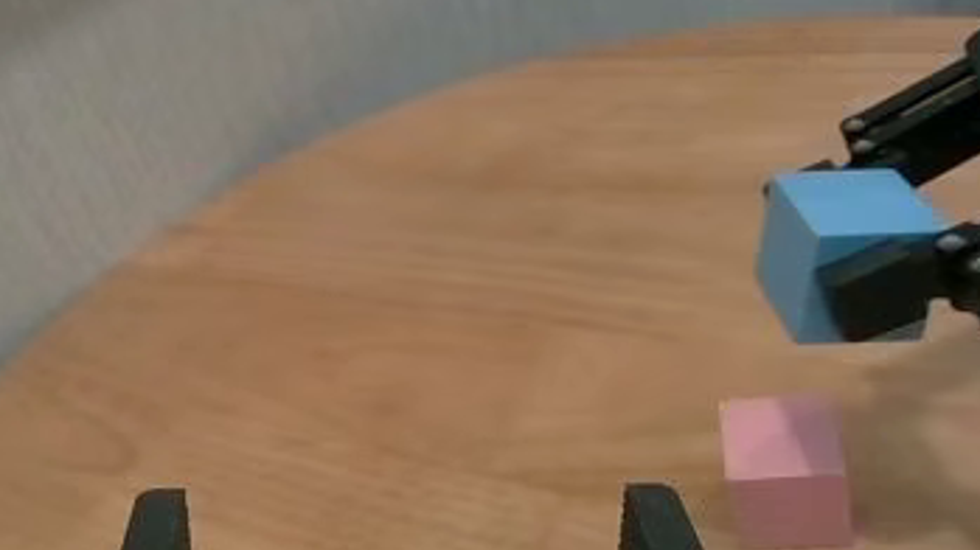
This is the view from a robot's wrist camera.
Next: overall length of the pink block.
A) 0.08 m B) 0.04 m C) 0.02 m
B)
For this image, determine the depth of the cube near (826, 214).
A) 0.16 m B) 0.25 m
B)
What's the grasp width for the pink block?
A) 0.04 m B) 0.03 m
B)
